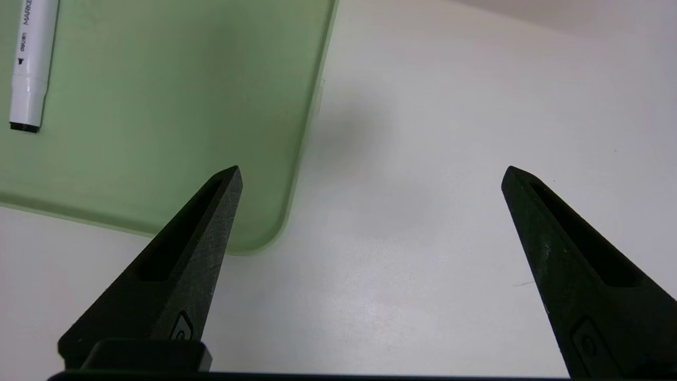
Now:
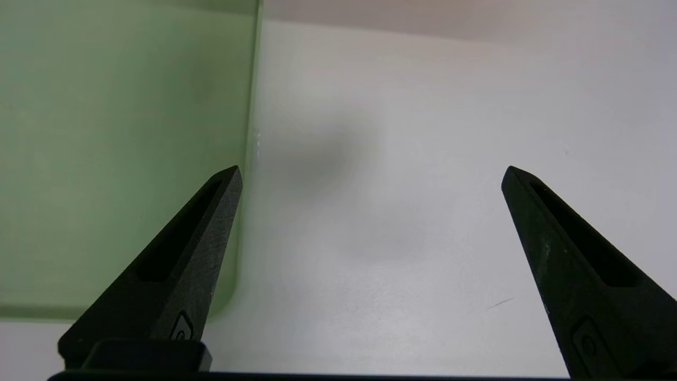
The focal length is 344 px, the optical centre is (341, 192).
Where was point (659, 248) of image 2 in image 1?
out of view
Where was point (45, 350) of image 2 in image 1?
[97, 255]
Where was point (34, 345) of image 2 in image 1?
[88, 248]
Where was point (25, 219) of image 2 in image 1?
[93, 130]
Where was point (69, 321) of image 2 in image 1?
[121, 232]
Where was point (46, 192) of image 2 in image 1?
[116, 107]
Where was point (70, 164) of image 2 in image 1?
[141, 84]
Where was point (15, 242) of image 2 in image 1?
[82, 149]
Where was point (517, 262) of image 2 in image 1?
hidden
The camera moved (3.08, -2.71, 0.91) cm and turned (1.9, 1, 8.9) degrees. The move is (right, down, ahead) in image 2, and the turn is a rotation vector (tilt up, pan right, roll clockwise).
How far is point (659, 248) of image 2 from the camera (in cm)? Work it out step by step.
Same point in image 1: out of view, so can't triangulate
Depth by eye ≈ 28.3 cm
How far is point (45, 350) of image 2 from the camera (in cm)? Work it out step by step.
Same point in image 1: (97, 255)
Lens distortion: small
With the camera's turn undone = (97, 255) rotated by (-1.9, -1, -8.9) degrees = (100, 306)
Parallax in x = 100 − 45 = 55 px
Pixels from centre = 100 − 341 = -241 px
Depth = (focal length × move right − pixels from centre × move ahead) ÷ parallax = (344 × 3.08 − (-241) × 0.91) ÷ 55 = (1059.52 − (-219.31)) ÷ 55 = 1278.83 ÷ 55 = 23.3 cm
